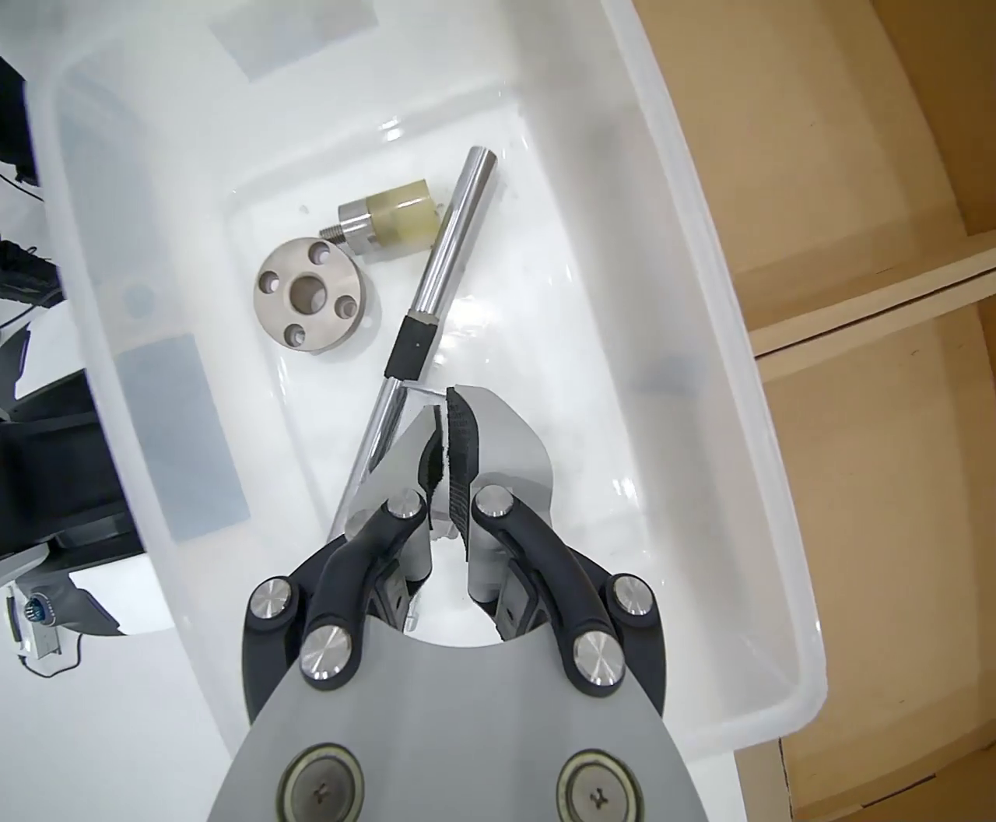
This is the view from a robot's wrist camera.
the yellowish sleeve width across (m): 0.031
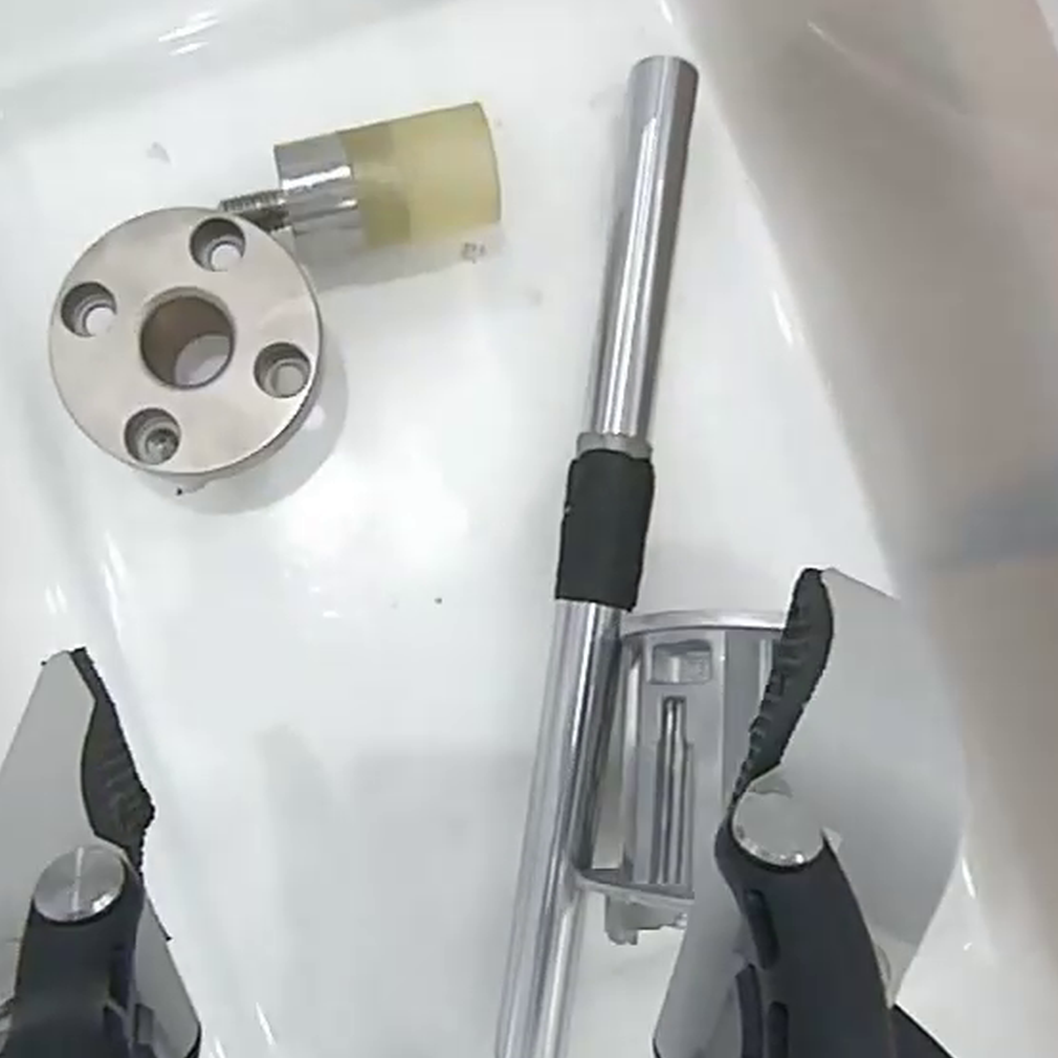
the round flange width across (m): 0.056
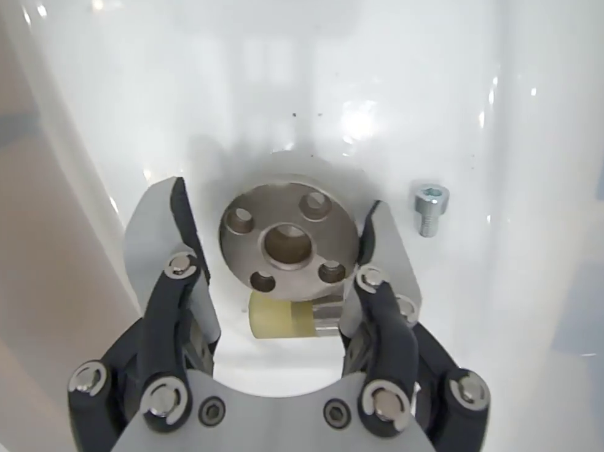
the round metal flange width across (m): 0.056
